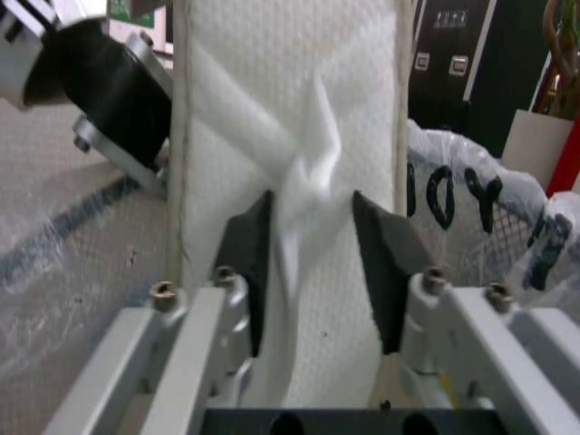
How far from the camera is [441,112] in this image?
2055 millimetres

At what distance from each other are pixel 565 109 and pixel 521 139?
0.222 m

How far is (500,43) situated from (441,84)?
42.5 centimetres

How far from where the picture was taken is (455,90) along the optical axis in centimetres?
226.6

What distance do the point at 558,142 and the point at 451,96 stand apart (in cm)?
89.6

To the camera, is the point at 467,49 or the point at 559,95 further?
the point at 467,49

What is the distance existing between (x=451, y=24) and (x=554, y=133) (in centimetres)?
114.4

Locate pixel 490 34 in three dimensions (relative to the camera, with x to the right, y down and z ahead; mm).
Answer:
(1439, -993, 2070)

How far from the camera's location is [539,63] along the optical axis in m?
2.292

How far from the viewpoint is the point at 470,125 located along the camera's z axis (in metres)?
2.256

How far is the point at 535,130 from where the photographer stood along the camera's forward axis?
158.9 cm

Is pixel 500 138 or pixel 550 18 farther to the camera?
pixel 500 138

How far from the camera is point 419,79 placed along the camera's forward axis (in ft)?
8.376

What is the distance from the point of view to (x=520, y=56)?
221.3 cm

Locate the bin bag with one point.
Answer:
(478, 193)

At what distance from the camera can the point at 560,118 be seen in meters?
1.495

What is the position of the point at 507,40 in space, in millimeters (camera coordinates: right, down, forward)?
(1616, -991, 2136)
